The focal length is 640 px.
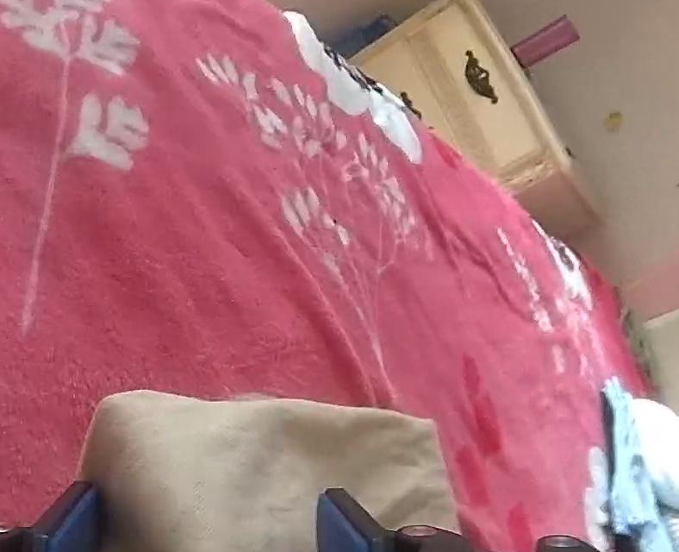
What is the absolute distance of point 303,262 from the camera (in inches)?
12.71

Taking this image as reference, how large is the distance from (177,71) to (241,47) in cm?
8.4

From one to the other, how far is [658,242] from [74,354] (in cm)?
150.3

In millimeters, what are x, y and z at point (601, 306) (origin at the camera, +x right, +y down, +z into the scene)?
(464, 42, 1075)

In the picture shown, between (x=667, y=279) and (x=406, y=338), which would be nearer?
(x=406, y=338)

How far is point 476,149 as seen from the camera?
4.256ft

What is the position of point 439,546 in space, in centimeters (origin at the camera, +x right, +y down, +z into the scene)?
(1.8, 4.3, 9.9)

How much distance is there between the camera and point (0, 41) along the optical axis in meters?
0.216

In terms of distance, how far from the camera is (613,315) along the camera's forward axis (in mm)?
1147

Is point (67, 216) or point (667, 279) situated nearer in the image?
point (67, 216)

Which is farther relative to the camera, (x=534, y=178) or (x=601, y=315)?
(x=534, y=178)

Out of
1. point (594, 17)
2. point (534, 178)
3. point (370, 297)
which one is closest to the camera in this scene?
point (370, 297)

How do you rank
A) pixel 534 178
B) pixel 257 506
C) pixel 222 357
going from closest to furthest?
1. pixel 257 506
2. pixel 222 357
3. pixel 534 178

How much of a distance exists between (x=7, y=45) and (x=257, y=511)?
0.198 meters

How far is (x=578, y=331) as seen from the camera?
86.0 cm

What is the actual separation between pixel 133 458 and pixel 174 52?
235mm

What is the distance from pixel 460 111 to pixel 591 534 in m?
0.949

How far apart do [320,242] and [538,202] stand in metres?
1.043

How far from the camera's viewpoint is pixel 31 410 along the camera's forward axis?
170 millimetres

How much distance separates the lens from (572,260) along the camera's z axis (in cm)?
104.6

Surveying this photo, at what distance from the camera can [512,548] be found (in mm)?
419

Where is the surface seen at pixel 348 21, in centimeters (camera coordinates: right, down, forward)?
(4.4, -64.7, 156.5)

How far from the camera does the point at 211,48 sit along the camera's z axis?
13.52 inches
